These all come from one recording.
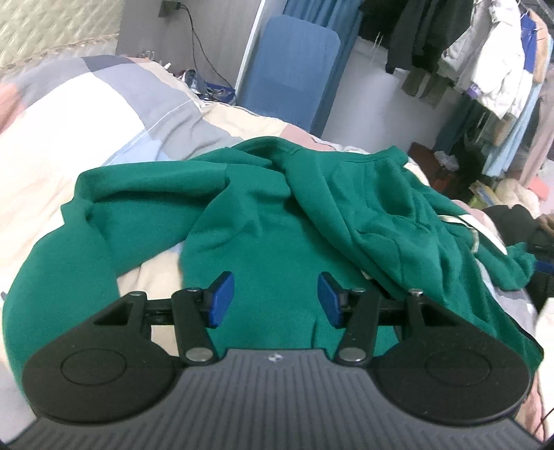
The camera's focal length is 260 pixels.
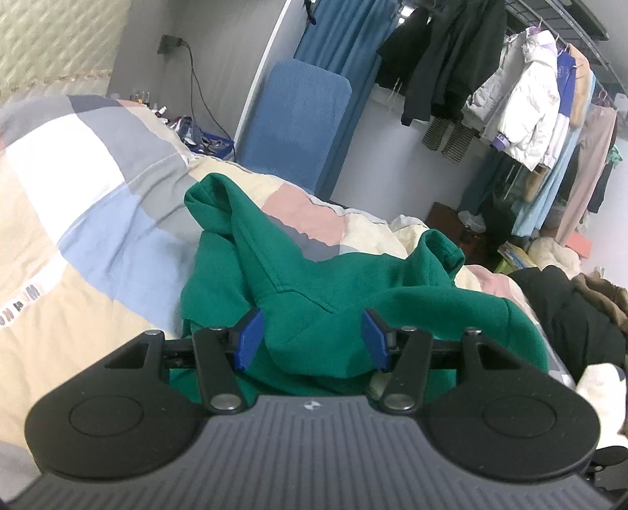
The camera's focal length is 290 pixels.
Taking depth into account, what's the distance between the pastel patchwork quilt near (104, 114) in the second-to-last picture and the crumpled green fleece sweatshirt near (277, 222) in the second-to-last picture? Approximately 31.5 cm
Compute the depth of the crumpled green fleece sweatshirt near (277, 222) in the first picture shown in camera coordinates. Approximately 32.3 cm
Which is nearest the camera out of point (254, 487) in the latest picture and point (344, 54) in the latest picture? Point (254, 487) in the latest picture
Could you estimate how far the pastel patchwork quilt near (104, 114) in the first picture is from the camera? Approximately 31.3 cm
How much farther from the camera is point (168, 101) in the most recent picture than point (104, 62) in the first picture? 77.7 cm
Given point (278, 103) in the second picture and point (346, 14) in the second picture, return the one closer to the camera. Point (278, 103) in the second picture
